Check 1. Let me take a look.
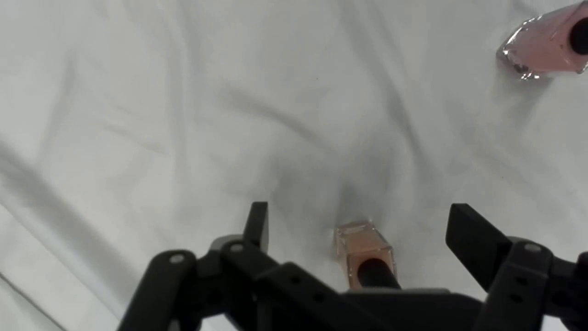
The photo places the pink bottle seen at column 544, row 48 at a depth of 0.18 m.
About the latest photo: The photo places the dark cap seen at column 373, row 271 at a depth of 0.17 m.
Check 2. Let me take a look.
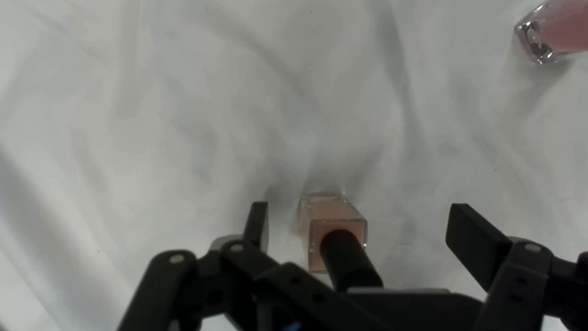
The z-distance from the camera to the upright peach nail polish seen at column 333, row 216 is 0.16 m.
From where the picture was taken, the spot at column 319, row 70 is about 0.18 m away.
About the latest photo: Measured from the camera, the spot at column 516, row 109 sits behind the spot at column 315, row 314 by 0.12 m.
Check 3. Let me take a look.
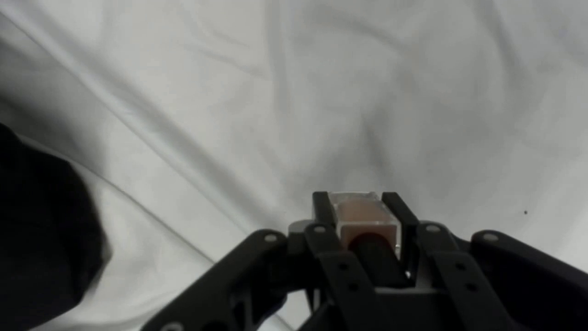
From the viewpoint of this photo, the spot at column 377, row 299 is 0.08 m away.
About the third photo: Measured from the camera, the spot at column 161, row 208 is 0.26 m away.
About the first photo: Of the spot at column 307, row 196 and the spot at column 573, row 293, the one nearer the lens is the spot at column 573, row 293.
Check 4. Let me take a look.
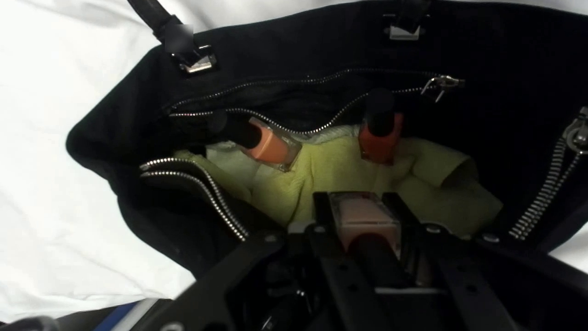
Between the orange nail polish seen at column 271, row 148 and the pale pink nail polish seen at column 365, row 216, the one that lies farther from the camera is the orange nail polish.
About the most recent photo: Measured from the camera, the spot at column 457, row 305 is 0.08 m away.
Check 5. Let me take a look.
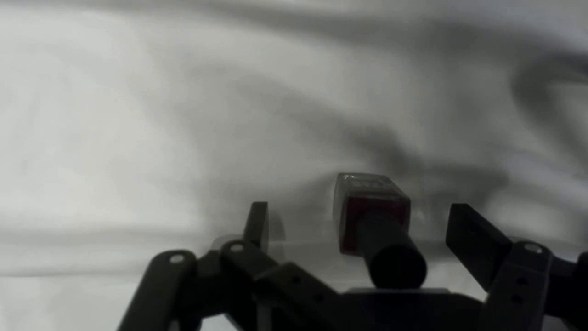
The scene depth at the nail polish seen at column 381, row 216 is 0.13 m.
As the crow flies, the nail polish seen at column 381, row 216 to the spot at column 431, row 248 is 0.06 m.
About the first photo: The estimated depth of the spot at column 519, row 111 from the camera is 0.22 m.
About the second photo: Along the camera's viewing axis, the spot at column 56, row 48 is 0.17 m out.
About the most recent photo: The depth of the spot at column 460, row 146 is 0.16 m.
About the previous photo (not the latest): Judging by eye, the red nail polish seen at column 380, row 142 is 0.23 m from the camera.
